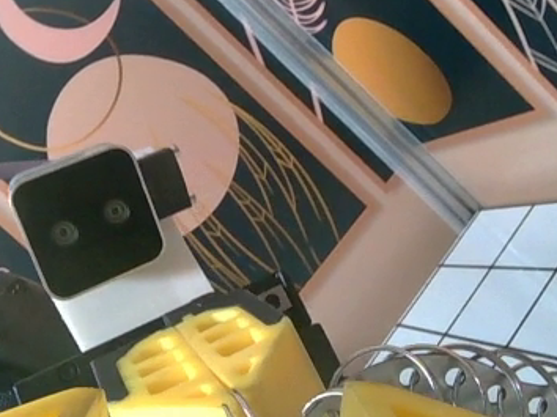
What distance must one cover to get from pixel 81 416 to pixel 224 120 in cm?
77.5

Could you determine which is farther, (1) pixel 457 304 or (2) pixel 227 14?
(2) pixel 227 14

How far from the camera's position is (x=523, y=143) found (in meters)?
0.751

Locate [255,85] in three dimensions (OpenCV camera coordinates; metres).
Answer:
(-0.033, -0.169, 0.855)

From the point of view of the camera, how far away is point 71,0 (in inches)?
30.45

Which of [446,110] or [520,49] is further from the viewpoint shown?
[446,110]

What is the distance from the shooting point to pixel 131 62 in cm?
79.7

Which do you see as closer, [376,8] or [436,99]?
[376,8]

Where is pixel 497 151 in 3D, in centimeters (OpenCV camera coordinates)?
(26.8, -7.0, 79.6)

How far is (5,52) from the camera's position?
74.0 cm

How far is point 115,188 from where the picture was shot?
198 mm

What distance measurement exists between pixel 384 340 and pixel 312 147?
0.276m

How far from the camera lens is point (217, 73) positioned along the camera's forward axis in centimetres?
83.8

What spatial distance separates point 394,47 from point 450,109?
0.105m

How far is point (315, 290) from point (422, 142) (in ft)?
0.837

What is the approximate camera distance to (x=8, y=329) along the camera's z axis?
25.7 cm

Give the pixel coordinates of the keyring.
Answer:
[494,391]

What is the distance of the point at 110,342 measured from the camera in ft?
0.649
